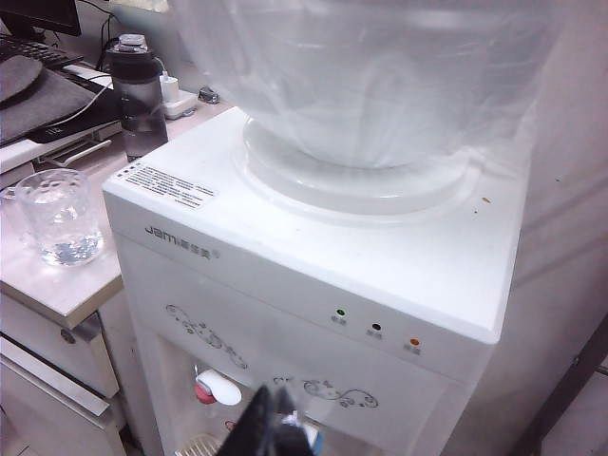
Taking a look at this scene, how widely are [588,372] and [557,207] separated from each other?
0.22 m

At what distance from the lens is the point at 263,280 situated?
29.4 cm

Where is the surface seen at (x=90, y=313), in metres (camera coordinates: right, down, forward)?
(-0.255, 0.102, 0.507)

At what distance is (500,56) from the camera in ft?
0.76

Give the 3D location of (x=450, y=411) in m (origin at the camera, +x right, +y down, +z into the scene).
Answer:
(0.092, 0.120, 0.282)

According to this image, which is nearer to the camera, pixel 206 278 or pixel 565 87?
pixel 206 278

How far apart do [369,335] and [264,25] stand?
192mm

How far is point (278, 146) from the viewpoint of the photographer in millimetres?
348

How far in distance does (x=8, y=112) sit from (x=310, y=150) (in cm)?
62.9

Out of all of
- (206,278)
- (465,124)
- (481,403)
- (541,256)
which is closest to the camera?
(465,124)

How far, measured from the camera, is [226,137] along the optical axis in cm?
39.7

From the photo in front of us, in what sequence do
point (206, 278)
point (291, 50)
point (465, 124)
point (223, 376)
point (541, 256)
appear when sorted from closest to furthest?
1. point (291, 50)
2. point (465, 124)
3. point (206, 278)
4. point (223, 376)
5. point (541, 256)

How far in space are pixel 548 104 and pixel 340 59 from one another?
1.003ft

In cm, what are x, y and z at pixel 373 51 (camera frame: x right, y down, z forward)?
(3.3, -8.9, 22.1)

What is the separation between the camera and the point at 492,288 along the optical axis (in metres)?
0.27

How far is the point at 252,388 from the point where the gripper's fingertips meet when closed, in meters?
0.29

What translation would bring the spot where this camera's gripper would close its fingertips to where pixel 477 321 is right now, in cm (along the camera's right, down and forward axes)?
(10.5, 1.7, 15.2)

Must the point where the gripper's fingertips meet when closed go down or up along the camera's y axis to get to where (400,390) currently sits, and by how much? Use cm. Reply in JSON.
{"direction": "down", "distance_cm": 7.3}

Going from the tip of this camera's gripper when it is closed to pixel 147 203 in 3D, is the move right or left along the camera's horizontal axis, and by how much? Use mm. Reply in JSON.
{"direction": "left", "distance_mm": 109}

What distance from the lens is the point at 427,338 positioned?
257mm

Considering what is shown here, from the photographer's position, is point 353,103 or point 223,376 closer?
point 353,103

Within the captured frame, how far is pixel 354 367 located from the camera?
29.7 centimetres

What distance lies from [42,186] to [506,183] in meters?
0.54

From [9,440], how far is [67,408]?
53.7 cm

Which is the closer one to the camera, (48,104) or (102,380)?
(102,380)

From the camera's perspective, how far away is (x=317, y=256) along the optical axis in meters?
0.28

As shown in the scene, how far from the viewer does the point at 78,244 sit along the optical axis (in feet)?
1.82
